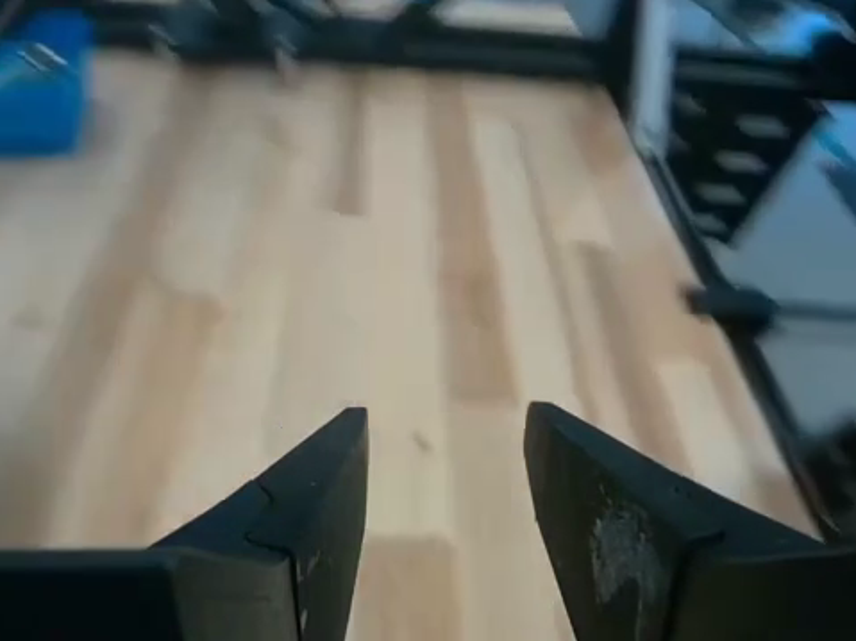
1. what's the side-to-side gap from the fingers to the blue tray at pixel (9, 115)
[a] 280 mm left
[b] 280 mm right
[a]
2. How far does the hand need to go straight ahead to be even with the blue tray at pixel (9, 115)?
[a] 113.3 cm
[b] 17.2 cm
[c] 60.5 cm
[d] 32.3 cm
[d]
